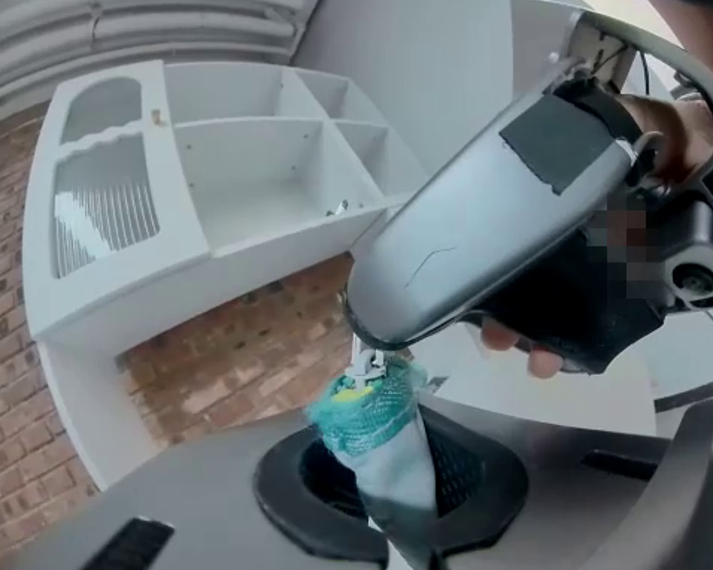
* **teal pouch in view:** Yes.
